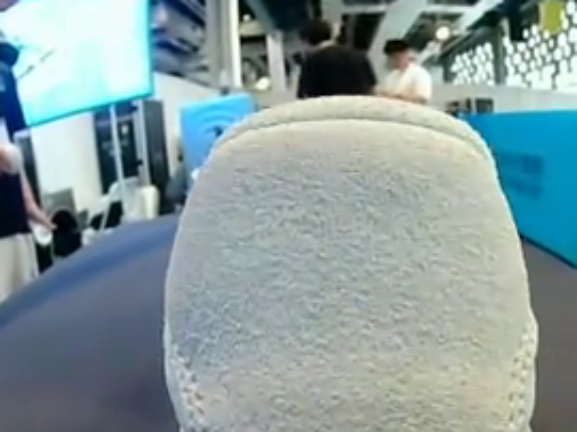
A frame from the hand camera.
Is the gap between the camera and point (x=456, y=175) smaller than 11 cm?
Yes
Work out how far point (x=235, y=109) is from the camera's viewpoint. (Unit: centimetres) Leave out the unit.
303.5
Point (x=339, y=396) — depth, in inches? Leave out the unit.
2.2
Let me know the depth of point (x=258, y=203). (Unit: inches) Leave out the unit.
2.6
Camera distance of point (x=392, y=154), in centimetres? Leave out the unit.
6.5
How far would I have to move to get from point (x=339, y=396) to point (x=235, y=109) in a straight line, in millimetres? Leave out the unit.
3100
